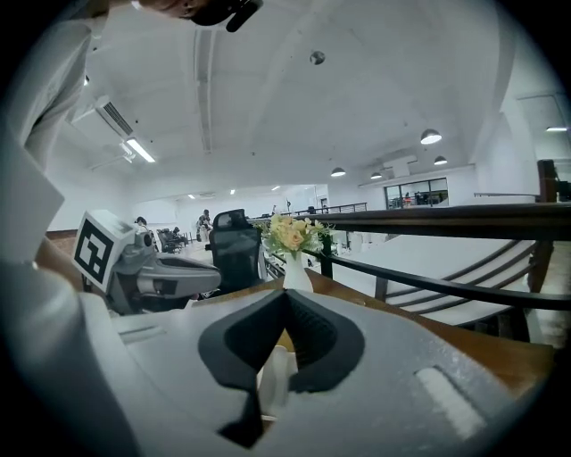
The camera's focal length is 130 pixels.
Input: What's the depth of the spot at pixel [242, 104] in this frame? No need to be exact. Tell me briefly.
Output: Its depth is about 2.2 m.
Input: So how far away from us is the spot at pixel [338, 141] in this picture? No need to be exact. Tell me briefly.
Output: It's about 3.8 m away.
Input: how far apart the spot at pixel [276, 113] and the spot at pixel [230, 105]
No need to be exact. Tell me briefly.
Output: Estimated: 1.0 m.
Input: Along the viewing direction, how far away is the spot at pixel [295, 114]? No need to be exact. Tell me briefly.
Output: I'd say 2.7 m.
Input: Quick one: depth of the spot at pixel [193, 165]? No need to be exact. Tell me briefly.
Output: Its depth is about 3.4 m.
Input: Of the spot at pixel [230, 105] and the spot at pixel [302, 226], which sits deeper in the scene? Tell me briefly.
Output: The spot at pixel [230, 105] is more distant.
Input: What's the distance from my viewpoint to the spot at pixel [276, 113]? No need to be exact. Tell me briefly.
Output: 2.6 m, roughly.
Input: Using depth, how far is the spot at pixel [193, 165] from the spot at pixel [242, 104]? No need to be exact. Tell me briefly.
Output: Around 2.3 m, point to point.
